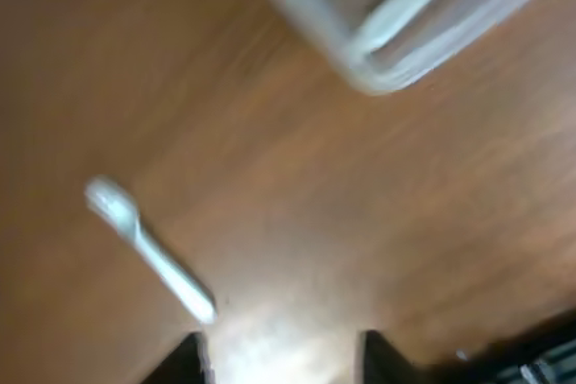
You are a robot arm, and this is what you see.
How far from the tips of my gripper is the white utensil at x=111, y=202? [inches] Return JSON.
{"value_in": 12.9}

